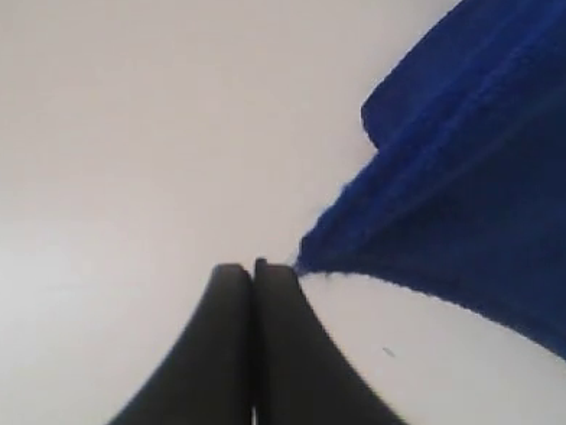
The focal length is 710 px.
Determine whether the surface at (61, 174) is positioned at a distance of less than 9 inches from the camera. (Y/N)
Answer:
N
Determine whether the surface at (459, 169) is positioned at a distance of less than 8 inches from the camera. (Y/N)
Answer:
N
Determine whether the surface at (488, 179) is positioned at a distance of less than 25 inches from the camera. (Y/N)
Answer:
Y
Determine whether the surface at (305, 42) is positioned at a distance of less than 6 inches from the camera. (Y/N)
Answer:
N
